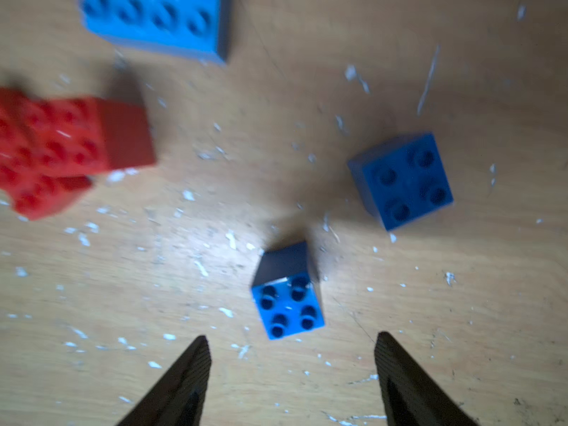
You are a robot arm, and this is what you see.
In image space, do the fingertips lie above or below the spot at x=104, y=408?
Above
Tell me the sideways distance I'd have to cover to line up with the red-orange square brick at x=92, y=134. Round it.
9cm to the left
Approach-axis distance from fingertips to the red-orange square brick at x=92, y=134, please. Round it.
5cm
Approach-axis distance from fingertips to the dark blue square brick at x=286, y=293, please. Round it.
3cm
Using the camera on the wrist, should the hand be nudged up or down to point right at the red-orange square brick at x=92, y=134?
Up
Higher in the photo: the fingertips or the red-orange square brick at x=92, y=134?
The red-orange square brick at x=92, y=134
